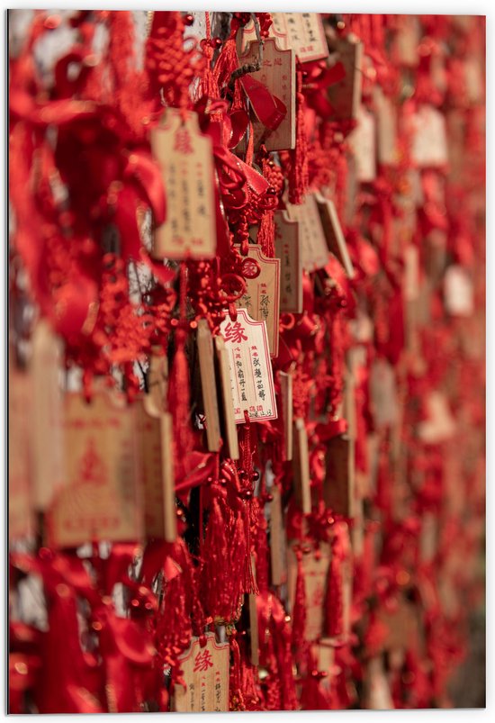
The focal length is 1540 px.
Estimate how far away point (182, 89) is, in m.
1.086
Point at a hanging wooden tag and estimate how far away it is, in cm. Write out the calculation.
Position in the image: (48, 417)
Edge pixels: (46, 321), (46, 509)
Size in pixels = 509 − 321 = 188 px
Actual size ≈ 12.2 cm
Distance = focal length × actual size ÷ size in pixels = 1540 × 12.2 ÷ 188 = 99.9 cm
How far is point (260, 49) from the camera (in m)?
1.240
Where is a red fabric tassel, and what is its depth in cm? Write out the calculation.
Position in the image: (299, 151)
Edge pixels: (298, 203), (301, 72)
Size in pixels = √((301 − 298)² + (203 − 72)²) = 131 px
Actual size ≈ 11.2 cm
Distance = focal length × actual size ÷ size in pixels = 1540 × 11.2 ÷ 131 = 131.7 cm
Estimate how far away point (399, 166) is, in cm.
170.4
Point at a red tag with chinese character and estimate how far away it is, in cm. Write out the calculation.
Position in the image: (98, 474)
Edge pixels: (93, 538), (103, 393)
Size in pixels = √((103 − 93)² + (538 − 393)²) = 145 px
Actual size ≈ 9.6 cm
Distance = focal length × actual size ÷ size in pixels = 1540 × 9.6 ÷ 145 = 102.0 cm
